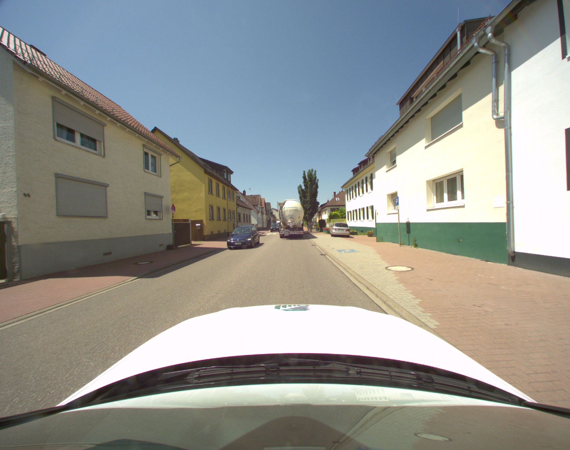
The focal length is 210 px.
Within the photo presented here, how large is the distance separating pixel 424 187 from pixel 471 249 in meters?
3.62

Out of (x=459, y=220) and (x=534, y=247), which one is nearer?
(x=534, y=247)

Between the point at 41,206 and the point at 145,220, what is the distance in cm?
505

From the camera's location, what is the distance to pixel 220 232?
2470 cm

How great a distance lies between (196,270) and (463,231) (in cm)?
956

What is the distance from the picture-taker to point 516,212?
5605 mm

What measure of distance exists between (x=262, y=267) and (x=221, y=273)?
143cm

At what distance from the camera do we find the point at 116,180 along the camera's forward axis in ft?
33.7

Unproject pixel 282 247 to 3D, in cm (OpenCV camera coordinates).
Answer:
(-41, 154, 1368)

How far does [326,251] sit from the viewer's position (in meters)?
11.4

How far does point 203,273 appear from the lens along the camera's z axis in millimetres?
7053

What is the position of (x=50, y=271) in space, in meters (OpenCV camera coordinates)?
(-8.17, 1.62, 7.31)

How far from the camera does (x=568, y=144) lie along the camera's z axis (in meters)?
4.51

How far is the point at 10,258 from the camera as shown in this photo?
21.3ft

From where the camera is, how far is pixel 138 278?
6.86 meters

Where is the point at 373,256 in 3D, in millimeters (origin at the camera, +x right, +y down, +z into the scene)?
(3445, 1328, 8660)

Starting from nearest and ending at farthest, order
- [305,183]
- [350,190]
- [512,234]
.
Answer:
[512,234] < [305,183] < [350,190]

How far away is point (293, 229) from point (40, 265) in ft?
53.2

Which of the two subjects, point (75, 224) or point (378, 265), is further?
point (75, 224)

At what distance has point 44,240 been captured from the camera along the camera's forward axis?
7222 mm

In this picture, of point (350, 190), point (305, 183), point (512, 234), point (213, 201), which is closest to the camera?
point (512, 234)

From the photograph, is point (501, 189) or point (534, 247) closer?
point (534, 247)

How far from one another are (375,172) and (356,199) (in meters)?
15.4
